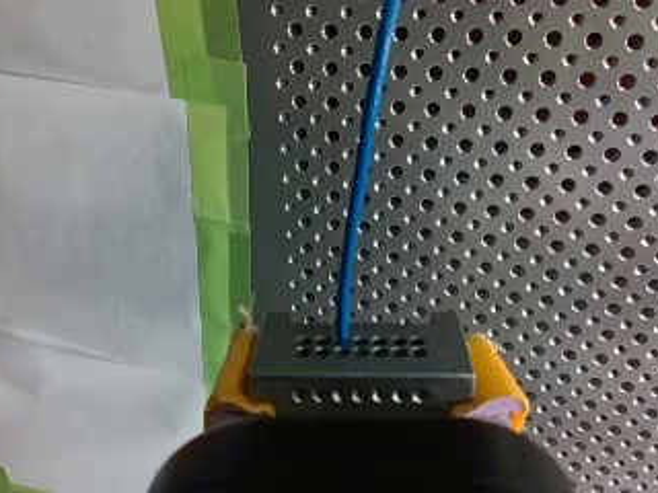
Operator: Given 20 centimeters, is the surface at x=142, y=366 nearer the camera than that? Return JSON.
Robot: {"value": false}
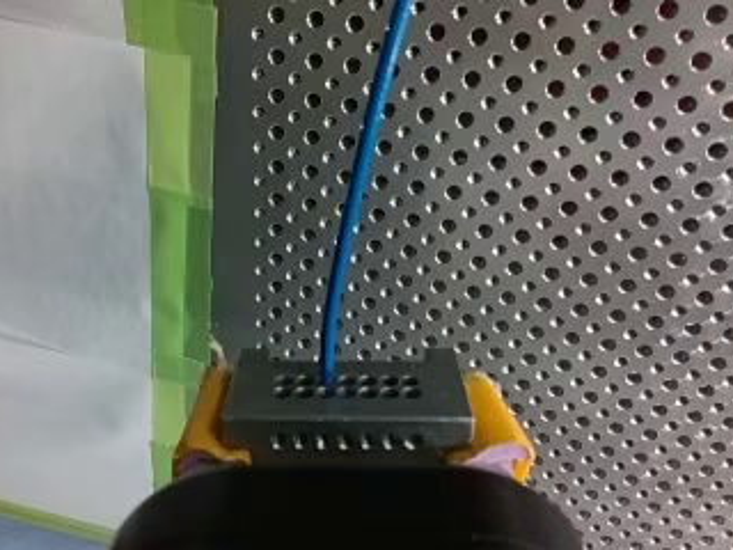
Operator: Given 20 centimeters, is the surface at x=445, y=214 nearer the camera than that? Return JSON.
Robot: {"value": false}
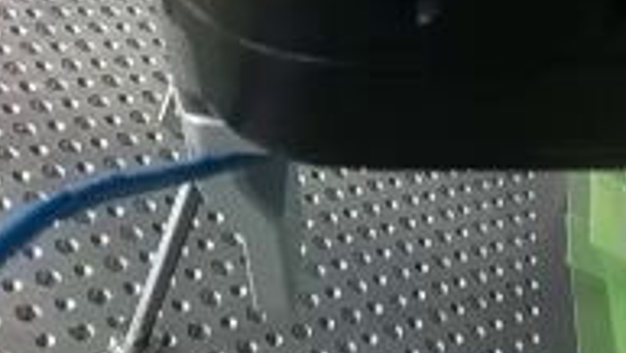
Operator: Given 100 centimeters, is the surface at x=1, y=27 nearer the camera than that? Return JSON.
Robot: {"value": true}
